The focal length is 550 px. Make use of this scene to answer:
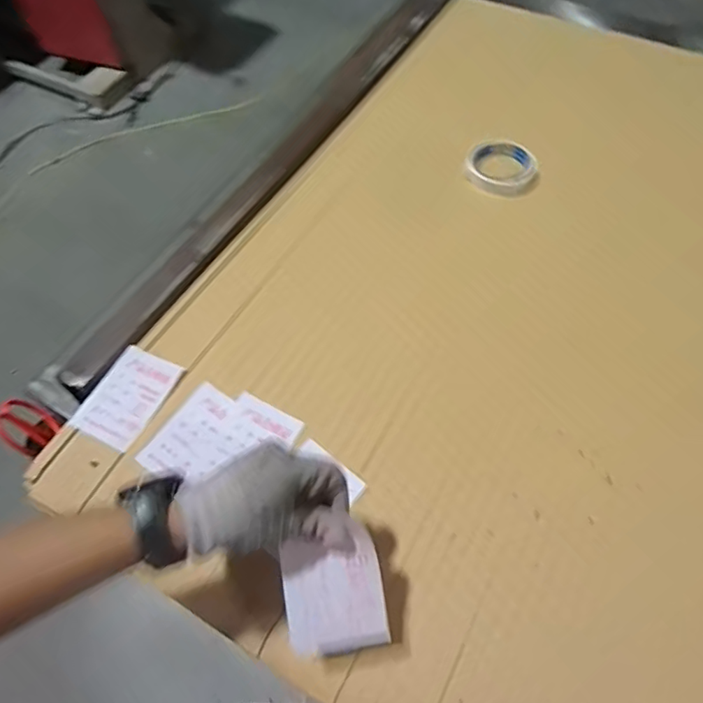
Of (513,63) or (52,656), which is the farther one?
(52,656)

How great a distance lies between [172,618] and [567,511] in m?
1.271

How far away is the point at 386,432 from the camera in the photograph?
1.818 feet

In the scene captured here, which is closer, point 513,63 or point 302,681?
point 302,681

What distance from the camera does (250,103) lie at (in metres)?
2.221

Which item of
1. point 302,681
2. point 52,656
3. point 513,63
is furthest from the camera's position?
point 52,656

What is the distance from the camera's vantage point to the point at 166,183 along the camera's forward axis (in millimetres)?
2173

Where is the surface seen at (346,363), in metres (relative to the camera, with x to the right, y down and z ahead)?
(-0.006, 0.013, 0.598)

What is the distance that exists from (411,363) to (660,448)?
10.16 inches

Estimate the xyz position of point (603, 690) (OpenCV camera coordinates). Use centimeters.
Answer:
(20.1, 27.0, 43.5)

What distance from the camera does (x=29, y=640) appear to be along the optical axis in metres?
1.330

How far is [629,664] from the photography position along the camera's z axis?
443 millimetres

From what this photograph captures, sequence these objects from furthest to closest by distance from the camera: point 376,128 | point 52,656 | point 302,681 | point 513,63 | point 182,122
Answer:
point 182,122, point 52,656, point 513,63, point 376,128, point 302,681

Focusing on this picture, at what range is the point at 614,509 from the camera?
0.505 metres

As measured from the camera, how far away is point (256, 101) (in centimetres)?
219.5

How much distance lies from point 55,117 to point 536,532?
2366 mm

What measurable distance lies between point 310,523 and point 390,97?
0.672m

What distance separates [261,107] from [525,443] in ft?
6.732

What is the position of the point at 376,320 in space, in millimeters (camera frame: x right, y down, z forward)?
(28, -36, 625)

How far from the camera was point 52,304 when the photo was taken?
201.0 centimetres

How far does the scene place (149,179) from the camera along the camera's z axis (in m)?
2.160

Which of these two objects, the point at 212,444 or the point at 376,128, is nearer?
the point at 212,444

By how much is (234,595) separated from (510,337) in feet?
1.273
